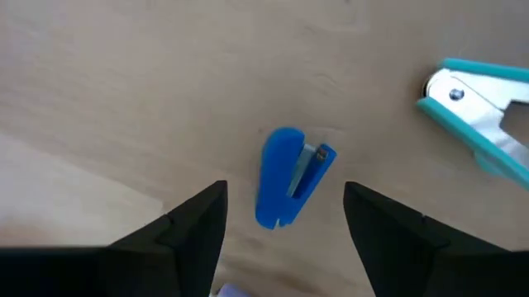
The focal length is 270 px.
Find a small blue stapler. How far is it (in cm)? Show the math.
Location: (284, 178)
Edge pixels: (255, 217), (304, 143)
Apparent size = sqrt((304 - 255)^2 + (217 - 143)^2) = 89 px
Physical size: about 3.5 cm
Distance from the camera = focal length * physical size / apparent size = 270 * 3.5 / 89 = 10.6 cm
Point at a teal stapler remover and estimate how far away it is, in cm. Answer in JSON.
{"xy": [478, 107], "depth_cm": 9.7}
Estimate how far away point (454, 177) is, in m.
0.115
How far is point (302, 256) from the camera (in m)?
0.122
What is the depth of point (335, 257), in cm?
12.2
